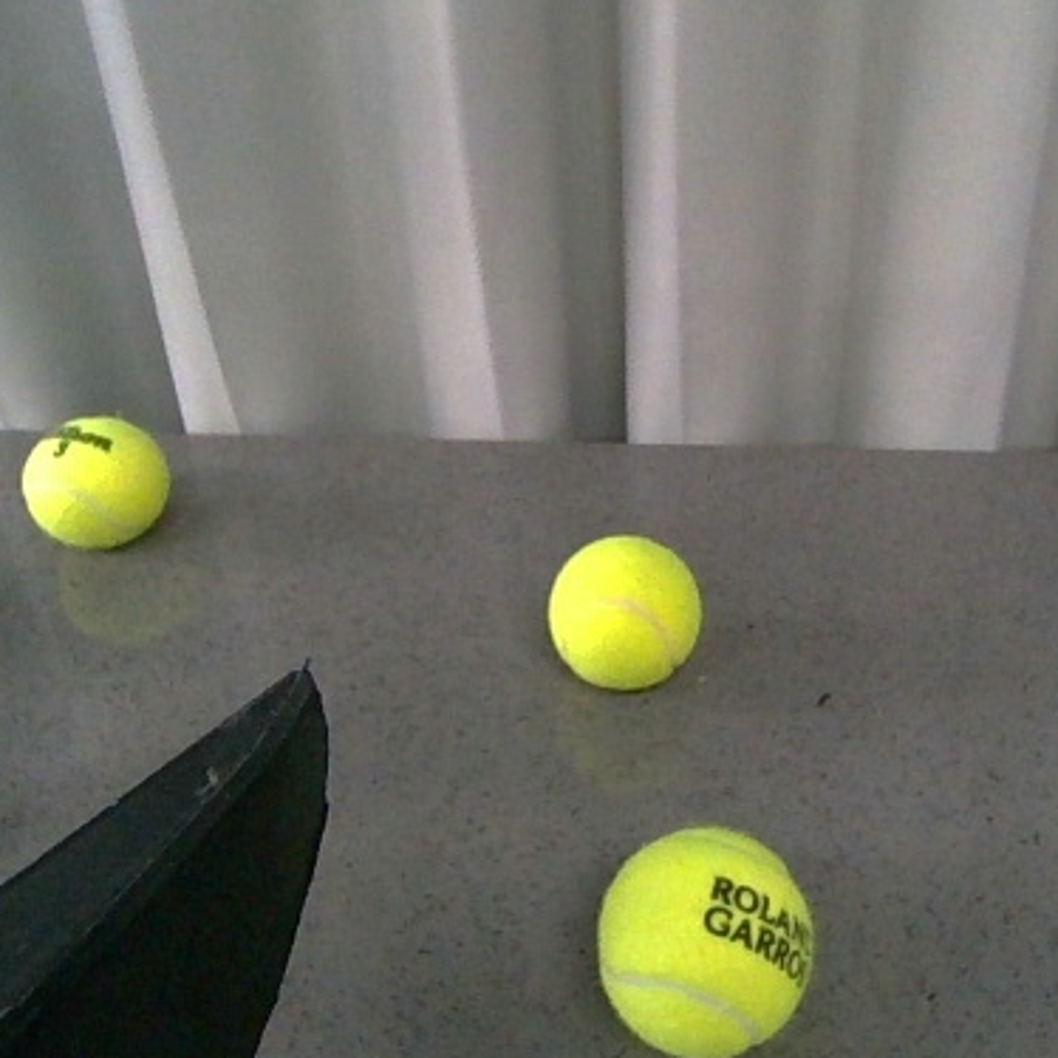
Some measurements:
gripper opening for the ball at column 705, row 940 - 6.7 centimeters
